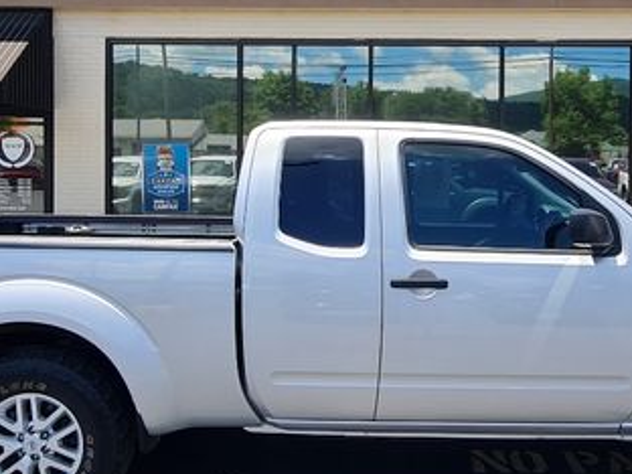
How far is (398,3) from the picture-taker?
36.7 feet

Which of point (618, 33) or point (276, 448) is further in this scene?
point (618, 33)

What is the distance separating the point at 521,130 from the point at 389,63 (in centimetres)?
180

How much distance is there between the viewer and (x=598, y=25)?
36.3ft

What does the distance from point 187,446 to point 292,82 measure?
6558 mm

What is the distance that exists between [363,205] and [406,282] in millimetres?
428

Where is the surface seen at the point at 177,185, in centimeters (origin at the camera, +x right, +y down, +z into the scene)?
(-169, -64, 1175)

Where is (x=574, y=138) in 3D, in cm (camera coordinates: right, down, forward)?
(315, -120, 1129)

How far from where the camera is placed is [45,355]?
4.59 metres

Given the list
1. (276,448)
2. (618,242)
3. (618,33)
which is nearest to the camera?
(618,242)

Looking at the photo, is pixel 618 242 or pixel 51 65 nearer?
pixel 618 242

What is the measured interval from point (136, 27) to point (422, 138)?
25.6 feet

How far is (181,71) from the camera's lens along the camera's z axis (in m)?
11.6

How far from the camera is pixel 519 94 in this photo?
11.3 metres

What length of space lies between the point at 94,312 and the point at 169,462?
1438mm

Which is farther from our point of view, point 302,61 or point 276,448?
point 302,61

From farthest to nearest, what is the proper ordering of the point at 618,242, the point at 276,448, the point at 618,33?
the point at 618,33 → the point at 276,448 → the point at 618,242

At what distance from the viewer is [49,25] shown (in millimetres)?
11519

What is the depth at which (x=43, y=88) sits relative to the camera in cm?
1133

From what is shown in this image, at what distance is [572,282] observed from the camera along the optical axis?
427 cm

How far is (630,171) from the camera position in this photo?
11239 millimetres

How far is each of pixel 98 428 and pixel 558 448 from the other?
2.72m

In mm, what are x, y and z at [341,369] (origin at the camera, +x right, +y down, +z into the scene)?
(120, 604, 4378)
